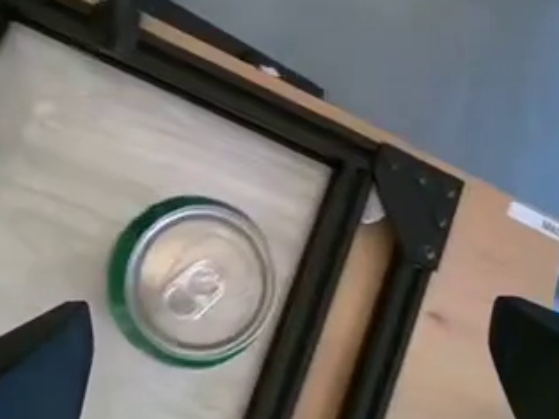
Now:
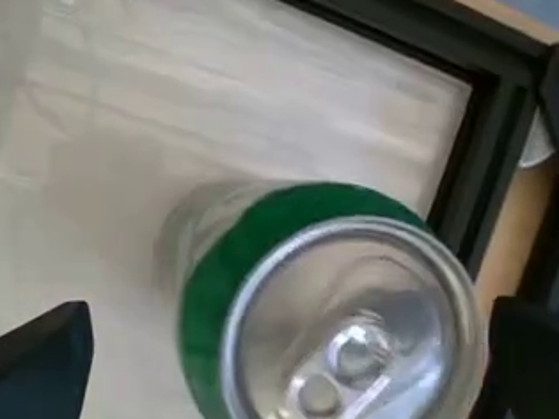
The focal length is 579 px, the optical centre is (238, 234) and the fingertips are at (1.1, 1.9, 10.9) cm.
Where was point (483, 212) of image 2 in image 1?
[337, 253]
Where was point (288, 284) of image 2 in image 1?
[164, 243]
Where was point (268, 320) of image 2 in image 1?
[153, 261]
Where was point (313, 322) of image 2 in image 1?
[178, 264]
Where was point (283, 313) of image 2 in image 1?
[161, 258]
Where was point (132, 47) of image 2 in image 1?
[97, 131]
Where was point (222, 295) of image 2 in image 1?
[129, 248]
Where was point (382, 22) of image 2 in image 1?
[268, 123]
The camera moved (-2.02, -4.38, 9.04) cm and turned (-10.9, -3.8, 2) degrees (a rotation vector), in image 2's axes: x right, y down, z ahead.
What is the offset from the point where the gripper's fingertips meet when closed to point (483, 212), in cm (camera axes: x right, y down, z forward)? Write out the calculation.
Match in image 1: (337, 253)
Lens distortion: small
Without the rotation = (337, 253) rotated by (10.9, 3.8, -2) degrees = (377, 137)
Parallax in x = 377 - 483 = -106 px
Pixels from centre = 377 - 238 = 139 px
Depth = (focal length * move right - pixels from centre * move ahead) / parallax = (579 * (-2.02) - 139 * 9.04) / (-106) = (-1169.58 - 1256.56) / (-106) = -2426.14 / (-106) = 22.9 cm
Right of the camera = (x - centre x) * depth / focal length = (483 - 238) * 22.9 / 579 = 9.7 cm
Down from the camera = (y - centre y) * depth / focal length = (212 - 234) * 22.9 / 579 = -0.9 cm
Offset = (right, down, depth) - fingertips = (9.7, -0.9, 22.9) - (1.1, 1.9, 10.9) = (8.6, -2.8, 12.0) cm
Between the fingers? no
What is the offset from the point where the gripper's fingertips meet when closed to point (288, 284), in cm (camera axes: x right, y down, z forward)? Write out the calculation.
Match in image 1: (164, 243)
Lens distortion: small
Without the rotation = (164, 243) rotated by (10.9, 3.8, -2) degrees = (200, 134)
Parallax in y = 134 - 284 = -150 px
Pixels from centre = 134 - 234 = -100 px
Depth = (focal length * move down - pixels from centre * move ahead) / parallax = (579 * (-4.38) - (-100) * 9.04) / (-150) = (-2536.02 - (-904)) / (-150) = -1632.02 / (-150) = 10.9 cm
Right of the camera = (x - centre x) * depth / focal length = (288 - 238) * 10.9 / 579 = 0.9 cm
Down from the camera = (y - centre y) * depth / focal length = (284 - 234) * 10.9 / 579 = 0.9 cm
Offset = (right, down, depth) - fingertips = (0.9, 0.9, 10.9) - (1.1, 1.9, 10.9) = (-0.2, -1.0, 0.0) cm
Between the fingers? yes
